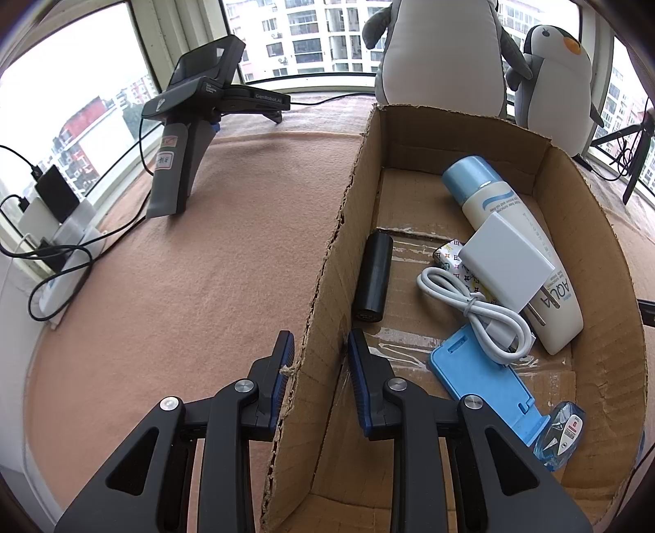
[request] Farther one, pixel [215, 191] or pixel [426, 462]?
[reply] Pixel [215, 191]
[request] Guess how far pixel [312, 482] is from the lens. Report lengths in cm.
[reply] 9.0cm
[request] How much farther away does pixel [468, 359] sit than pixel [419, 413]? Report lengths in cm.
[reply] 4.3cm
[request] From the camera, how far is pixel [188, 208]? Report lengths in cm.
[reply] 21.8cm
